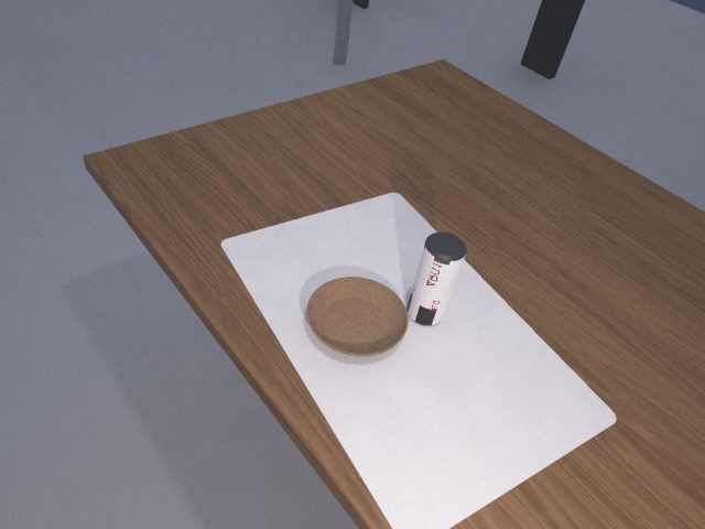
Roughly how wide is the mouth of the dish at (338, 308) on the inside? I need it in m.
0.132

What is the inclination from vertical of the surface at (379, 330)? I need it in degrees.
90

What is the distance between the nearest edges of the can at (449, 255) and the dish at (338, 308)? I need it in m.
0.008

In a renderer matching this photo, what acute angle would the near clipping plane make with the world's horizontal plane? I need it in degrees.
46

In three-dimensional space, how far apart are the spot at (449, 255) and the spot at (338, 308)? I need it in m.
0.181

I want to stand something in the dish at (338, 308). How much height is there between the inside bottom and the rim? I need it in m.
0.020

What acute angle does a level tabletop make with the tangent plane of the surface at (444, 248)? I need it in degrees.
1

